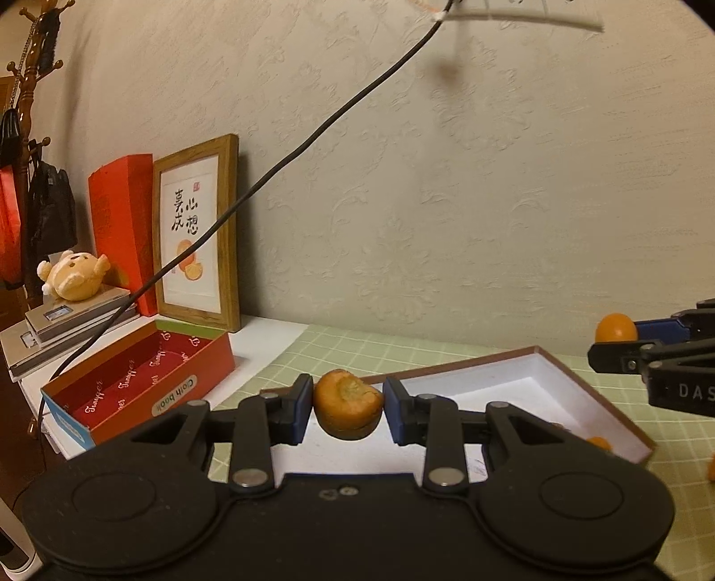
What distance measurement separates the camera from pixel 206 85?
515 mm

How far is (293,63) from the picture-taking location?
0.440 meters

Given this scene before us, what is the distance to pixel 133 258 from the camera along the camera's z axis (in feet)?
2.033

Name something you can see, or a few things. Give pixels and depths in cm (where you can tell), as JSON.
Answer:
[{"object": "open red carton", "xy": [134, 380], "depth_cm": 41.6}, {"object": "shallow white-lined box", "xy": [527, 380], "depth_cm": 36.6}, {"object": "worktop", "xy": [268, 335], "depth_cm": 55.1}, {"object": "dark cable", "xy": [313, 138]}, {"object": "patterned wall", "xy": [447, 201], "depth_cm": 43.6}, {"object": "tall red package", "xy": [121, 223], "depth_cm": 60.4}]

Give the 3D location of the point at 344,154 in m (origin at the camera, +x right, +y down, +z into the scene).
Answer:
(-0.009, -0.225, 0.469)

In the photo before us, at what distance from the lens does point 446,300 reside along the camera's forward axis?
1.589ft

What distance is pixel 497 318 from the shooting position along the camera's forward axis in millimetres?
461

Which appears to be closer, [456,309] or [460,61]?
[460,61]

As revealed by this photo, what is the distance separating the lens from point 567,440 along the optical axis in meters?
0.067

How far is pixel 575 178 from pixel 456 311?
0.265m

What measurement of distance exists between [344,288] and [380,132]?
255mm

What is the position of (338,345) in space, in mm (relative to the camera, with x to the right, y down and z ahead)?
(-18, 62, 492)

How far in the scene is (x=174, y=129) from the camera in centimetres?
58.3

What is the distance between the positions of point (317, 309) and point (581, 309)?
0.433 m

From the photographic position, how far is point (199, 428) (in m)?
0.079

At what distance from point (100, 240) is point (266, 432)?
2.853 ft

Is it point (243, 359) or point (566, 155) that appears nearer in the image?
point (566, 155)

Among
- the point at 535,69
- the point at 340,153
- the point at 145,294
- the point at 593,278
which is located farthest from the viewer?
the point at 145,294
